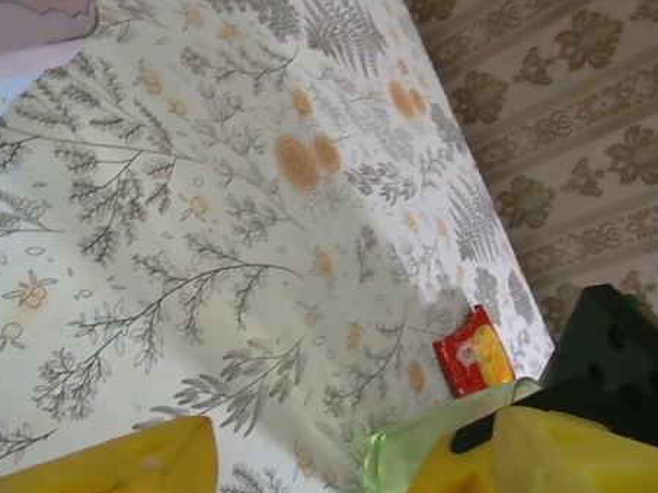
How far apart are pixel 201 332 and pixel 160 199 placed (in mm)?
64

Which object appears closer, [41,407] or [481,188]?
[41,407]

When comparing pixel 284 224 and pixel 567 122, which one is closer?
pixel 284 224

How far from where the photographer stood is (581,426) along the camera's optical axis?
0.266 ft

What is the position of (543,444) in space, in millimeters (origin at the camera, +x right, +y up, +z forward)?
(29, -27, 76)

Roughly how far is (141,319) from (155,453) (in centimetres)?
16.3

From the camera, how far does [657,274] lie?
61.8 cm

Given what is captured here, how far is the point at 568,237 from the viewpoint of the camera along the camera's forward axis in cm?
65.9

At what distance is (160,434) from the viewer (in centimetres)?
8.5

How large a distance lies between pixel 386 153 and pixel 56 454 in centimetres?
34.5

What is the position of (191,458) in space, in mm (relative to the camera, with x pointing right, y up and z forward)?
(-20, -31, 83)

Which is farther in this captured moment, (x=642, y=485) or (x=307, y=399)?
(x=307, y=399)

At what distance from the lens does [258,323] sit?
28.4cm

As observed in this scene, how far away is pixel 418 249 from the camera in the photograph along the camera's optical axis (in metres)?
0.454

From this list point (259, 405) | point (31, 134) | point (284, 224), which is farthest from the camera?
point (284, 224)

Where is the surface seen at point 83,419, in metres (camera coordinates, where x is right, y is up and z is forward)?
(-0.085, -0.060, 0.200)

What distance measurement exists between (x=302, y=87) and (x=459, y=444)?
0.315 meters

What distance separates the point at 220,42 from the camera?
340 mm

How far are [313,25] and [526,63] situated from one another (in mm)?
319

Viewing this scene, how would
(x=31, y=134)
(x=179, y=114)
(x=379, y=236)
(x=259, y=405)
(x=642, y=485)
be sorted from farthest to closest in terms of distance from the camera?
(x=379, y=236) → (x=179, y=114) → (x=259, y=405) → (x=31, y=134) → (x=642, y=485)

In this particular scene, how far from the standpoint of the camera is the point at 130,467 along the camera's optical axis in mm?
74

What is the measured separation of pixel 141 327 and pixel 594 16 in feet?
1.958

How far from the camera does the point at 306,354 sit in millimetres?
304
